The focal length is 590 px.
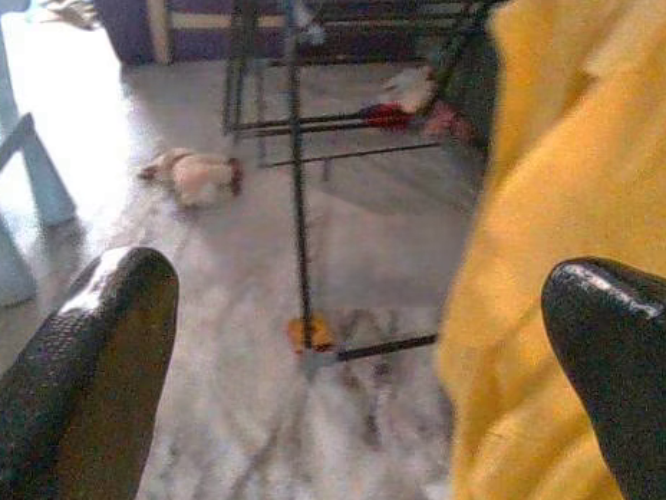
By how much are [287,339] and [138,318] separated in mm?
978

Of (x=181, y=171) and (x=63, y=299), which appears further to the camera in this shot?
(x=181, y=171)

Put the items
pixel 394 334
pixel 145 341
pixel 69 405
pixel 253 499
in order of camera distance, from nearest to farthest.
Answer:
pixel 69 405 → pixel 145 341 → pixel 253 499 → pixel 394 334

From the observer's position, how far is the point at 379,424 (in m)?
0.937

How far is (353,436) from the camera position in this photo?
0.918 metres

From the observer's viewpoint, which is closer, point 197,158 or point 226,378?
point 226,378

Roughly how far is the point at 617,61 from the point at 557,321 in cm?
30.3

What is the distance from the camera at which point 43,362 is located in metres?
0.066

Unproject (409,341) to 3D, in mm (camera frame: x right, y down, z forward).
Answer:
(134, 160, 1023)

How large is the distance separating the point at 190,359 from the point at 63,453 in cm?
97.7

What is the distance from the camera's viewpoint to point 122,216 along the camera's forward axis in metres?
1.274

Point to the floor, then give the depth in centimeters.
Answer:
(338, 470), 87.4 centimeters

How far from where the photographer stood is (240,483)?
33.46 inches

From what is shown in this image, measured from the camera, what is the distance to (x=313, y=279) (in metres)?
1.171

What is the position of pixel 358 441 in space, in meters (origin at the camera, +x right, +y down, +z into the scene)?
(0.039, 0.298, 0.913)

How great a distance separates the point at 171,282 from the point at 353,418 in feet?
2.901

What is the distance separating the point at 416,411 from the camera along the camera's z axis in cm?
96.1

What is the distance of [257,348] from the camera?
102.9 centimetres
